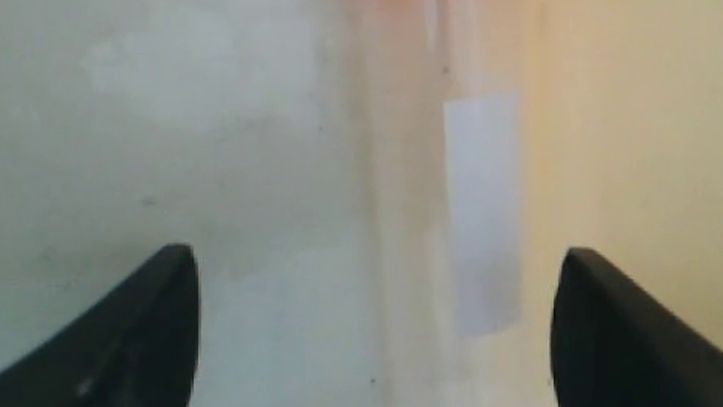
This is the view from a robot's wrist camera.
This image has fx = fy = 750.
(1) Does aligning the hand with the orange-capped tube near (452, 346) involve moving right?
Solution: yes
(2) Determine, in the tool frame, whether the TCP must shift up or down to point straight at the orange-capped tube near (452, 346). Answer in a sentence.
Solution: For pointing at the orange-capped tube near (452, 346), the required vertical shift in the gripper frame is down.
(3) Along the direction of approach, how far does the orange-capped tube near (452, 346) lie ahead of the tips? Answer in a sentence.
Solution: Counting only the direction the gripper points, the orange-capped tube near (452, 346) is ahead of the jaw tips by 27 millimeters.
